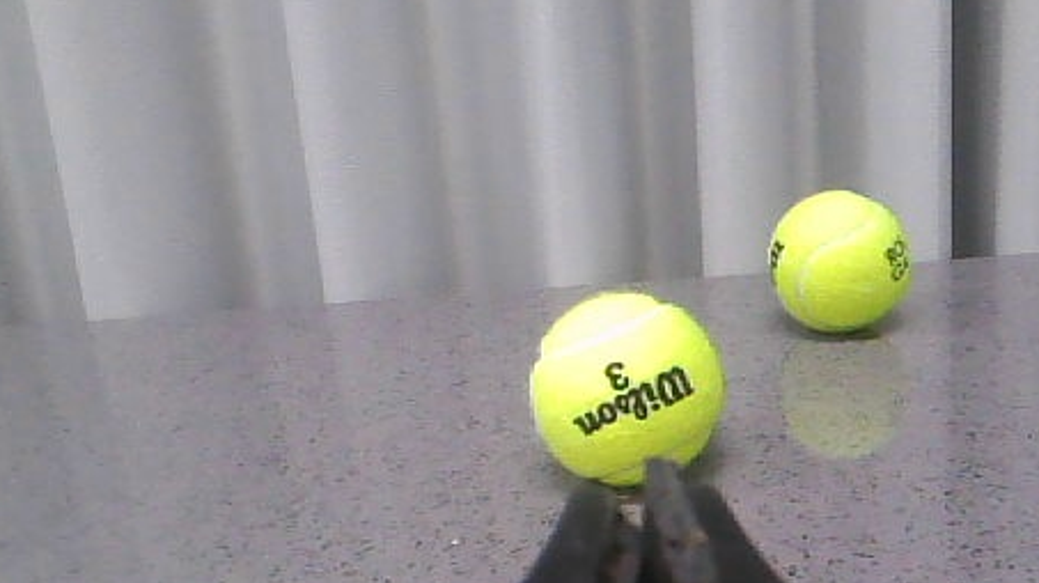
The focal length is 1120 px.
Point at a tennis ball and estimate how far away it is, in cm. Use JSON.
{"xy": [627, 384], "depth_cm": 37.1}
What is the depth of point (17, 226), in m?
0.686
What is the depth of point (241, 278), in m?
0.701
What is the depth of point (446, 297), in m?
0.676
